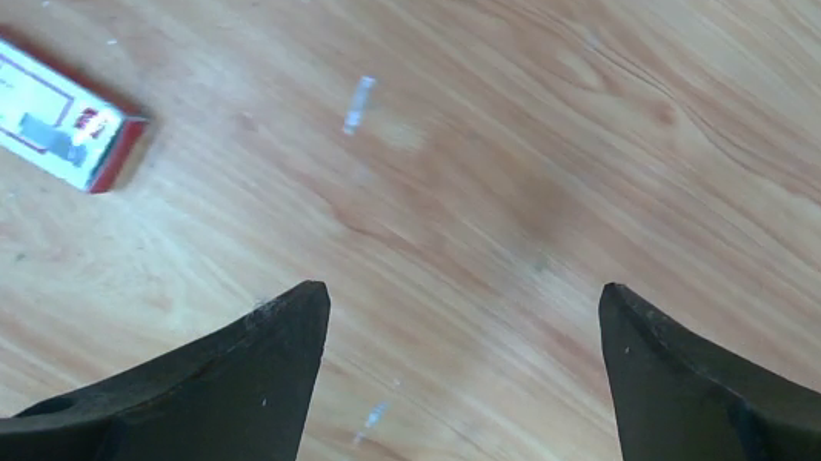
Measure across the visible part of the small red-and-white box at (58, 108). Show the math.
Physical size ~ 3.8 cm
Endpoints: (29, 160), (74, 80)
Size in pixels = sqrt((74 - 29)**2 + (160 - 80)**2) = 92 px
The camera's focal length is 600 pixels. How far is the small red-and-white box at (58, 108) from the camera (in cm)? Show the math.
Distance from the camera = focal length * physical size / size in pixels = 600 * 3.8 / 92 = 24.8 cm
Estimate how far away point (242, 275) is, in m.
0.27
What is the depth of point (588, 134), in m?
0.27
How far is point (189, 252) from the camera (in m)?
0.26
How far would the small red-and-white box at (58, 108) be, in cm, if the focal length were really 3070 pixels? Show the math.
Distance from the camera = focal length * physical size / size in pixels = 3070 * 3.8 / 92 = 126.8 cm
